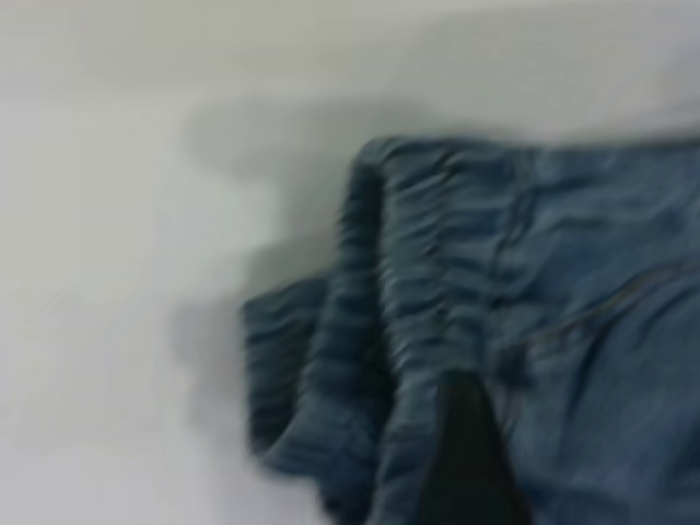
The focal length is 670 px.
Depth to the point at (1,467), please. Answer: 249 mm
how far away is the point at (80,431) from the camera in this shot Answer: 250 mm
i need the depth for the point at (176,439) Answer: 252 mm
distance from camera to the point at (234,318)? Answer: 251 mm
